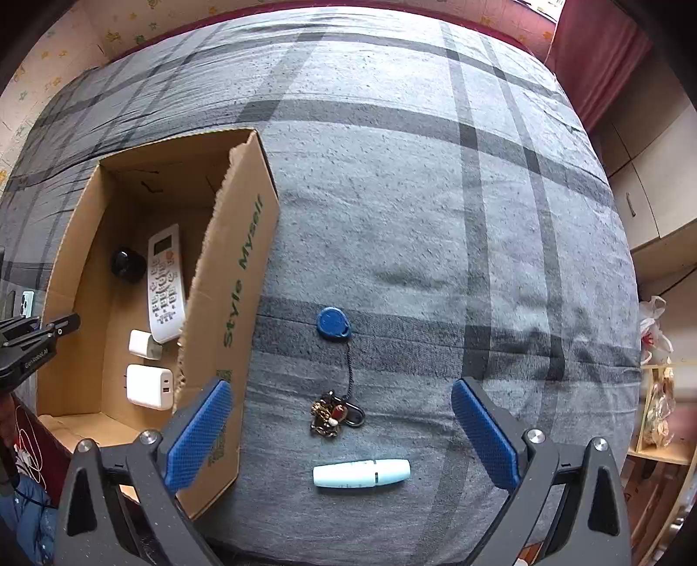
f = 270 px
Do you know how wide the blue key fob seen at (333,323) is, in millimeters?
Best guess: 31 millimeters.
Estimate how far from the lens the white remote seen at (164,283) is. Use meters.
0.237 meters, roughly.
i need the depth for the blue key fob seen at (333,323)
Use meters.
Somewhere near 0.246 meters.
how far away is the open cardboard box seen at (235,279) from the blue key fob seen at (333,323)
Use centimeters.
That's roughly 9.8 centimeters.
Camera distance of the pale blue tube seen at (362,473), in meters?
Looks like 0.202 meters.
